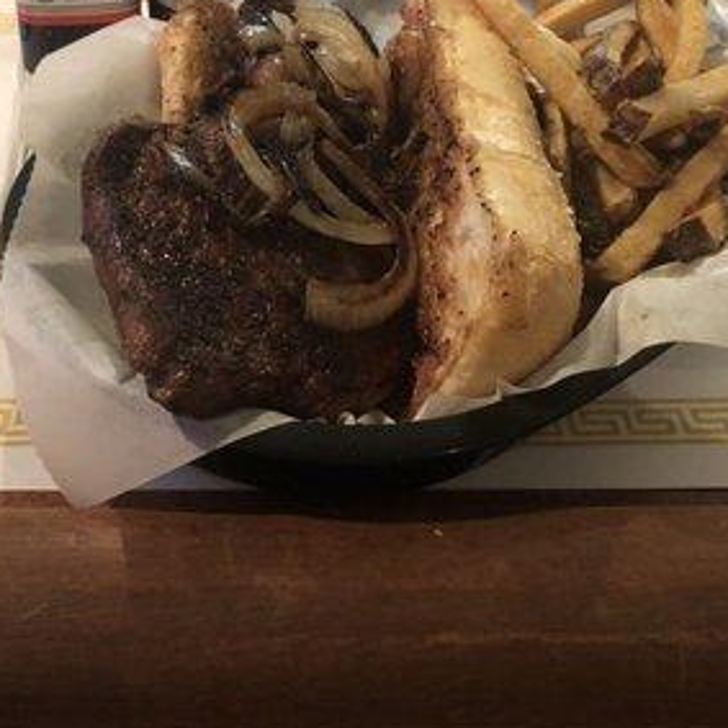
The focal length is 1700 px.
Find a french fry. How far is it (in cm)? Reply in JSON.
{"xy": [544, 60], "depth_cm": 59.4}
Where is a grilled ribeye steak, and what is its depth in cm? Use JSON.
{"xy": [225, 284], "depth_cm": 52.7}
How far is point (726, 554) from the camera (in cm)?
52.4
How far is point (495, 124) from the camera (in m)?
0.565
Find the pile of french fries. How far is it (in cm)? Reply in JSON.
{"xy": [634, 104], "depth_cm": 57.2}
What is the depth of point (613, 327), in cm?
53.8
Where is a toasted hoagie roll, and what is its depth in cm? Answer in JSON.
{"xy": [484, 209], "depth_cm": 53.2}
